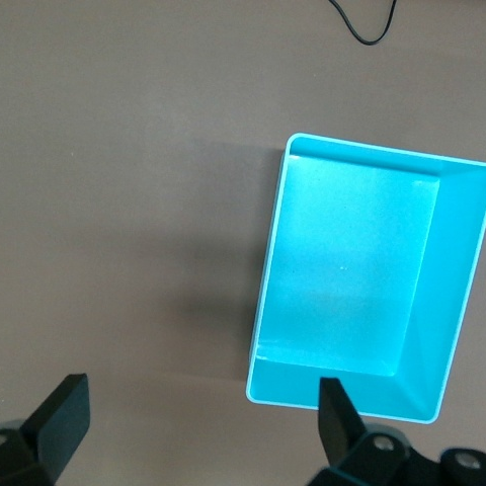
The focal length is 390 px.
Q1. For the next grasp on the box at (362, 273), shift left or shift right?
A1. right

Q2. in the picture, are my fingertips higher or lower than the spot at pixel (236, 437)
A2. higher

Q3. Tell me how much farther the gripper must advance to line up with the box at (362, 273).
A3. 38.1 centimeters

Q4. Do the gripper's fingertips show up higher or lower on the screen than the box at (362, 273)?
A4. lower

